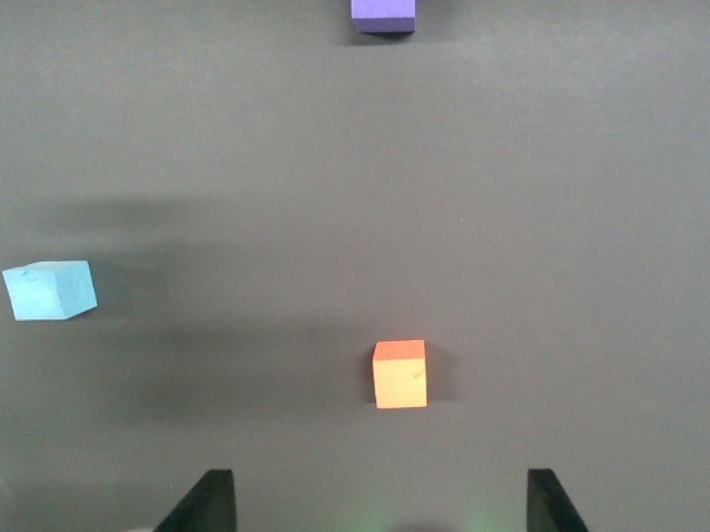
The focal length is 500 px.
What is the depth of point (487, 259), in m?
0.602
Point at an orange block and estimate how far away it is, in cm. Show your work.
Pixel: (398, 361)
Opposite edges: (398, 342), (401, 408)
Apparent span = sqrt((401 - 398)^2 + (408 - 342)^2) = 66 px
Actual span: about 8.0 cm
Distance = focal length * actual span / apparent span = 500 * 8.0 / 66 = 60.6 cm
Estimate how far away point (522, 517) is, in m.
0.710
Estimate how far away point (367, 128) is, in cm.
56.2
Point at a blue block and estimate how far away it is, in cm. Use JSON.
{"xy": [47, 290], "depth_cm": 56.8}
